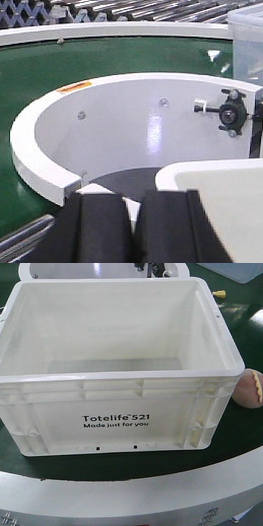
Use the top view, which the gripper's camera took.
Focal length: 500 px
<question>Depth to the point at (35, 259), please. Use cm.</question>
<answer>It's about 9.6 centimetres away.</answer>
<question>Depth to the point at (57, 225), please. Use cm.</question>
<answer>It's about 10.8 centimetres away.</answer>
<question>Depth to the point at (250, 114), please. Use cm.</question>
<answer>It's about 108.6 centimetres away.</answer>
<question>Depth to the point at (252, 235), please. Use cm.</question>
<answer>It's about 40.5 centimetres away.</answer>
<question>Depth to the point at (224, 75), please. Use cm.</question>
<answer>It's about 129.0 centimetres away.</answer>
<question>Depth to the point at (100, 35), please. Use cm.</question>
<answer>It's about 162.8 centimetres away.</answer>
